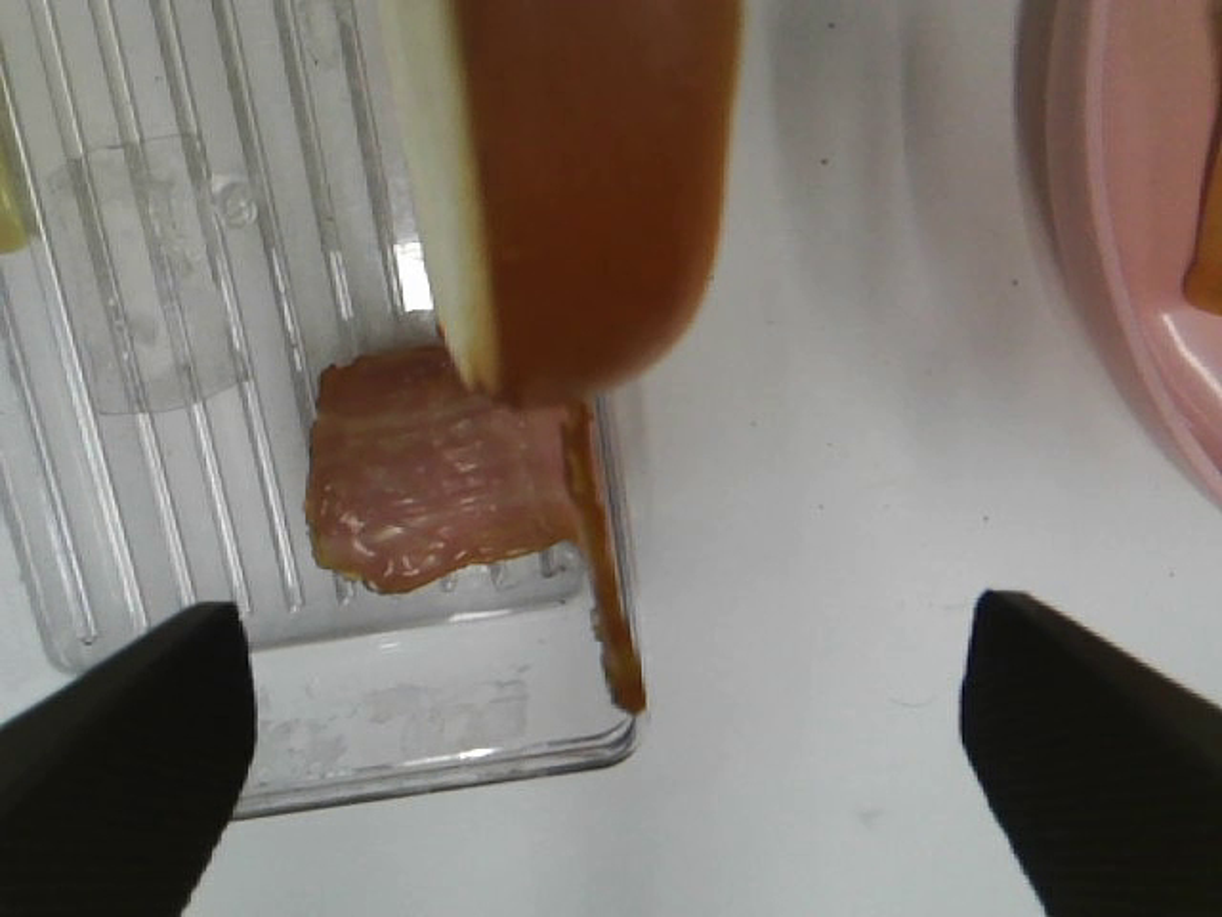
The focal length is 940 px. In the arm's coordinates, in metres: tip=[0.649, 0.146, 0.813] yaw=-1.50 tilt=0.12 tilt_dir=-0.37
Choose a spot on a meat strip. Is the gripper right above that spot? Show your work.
Meat strip: pixel (442, 488)
Going straight down, the gripper lands at: (586, 514)
Offset right in the picture ≈ -0.027 m
Offset up in the picture ≈ 0.001 m
Picture right, in the arm's axes = (cos(yaw), sin(yaw)) = (cos(-1.50), sin(-1.50)) = (0.071, -0.997)
Picture up, in the arm's axes = (-sin(yaw), cos(yaw)) = (0.997, 0.071)
Move = offset right * picture right + offset up * picture up = -0.027 * (0.071, -0.997) + 0.001 * (0.997, 0.071) = (-0.001, 0.027) m
Target = tip + move = (0.649, 0.146) + (-0.001, 0.027) = (0.648, 0.173) m
Length of the move = sqrt((-0.001)^2 + 0.027^2) = 0.027 m
Lined up (within 0.02 m)? 0.027 >= 0.02, so no
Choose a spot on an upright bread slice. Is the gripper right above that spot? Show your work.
Upright bread slice: pixel (575, 172)
Going straight down, the gripper lands at: (586, 514)
Offset right in the picture ≈ -0.006 m
Offset up in the picture ≈ 0.061 m
Picture right, in the arm's axes = (cos(yaw), sin(yaw)) = (cos(-1.50), sin(-1.50)) = (0.071, -0.997)
Picture up, in the arm's axes = (-sin(yaw), cos(yaw)) = (0.997, 0.071)
Move = offset right * picture right + offset up * picture up = -0.006 * (0.071, -0.997) + 0.061 * (0.997, 0.071) = (0.060, 0.010) m
Target = tip + move = (0.649, 0.146) + (0.060, 0.010) = (0.709, 0.156) m
Length of the move = sqrt(0.060^2 + 0.010^2) = 0.061 m
Lined up (within 0.02 m)? 0.061 >= 0.02, so no
